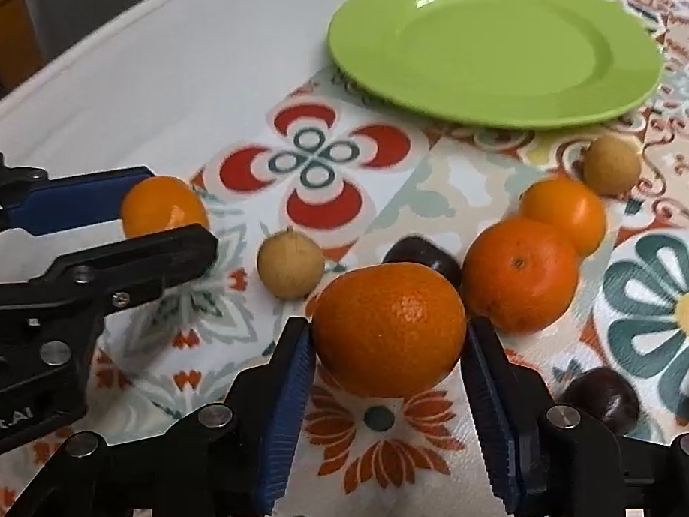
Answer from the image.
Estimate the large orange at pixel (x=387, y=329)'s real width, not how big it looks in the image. 1.4 in
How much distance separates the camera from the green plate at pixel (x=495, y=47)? 11.3 in
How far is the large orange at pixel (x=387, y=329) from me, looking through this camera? 4.0 in
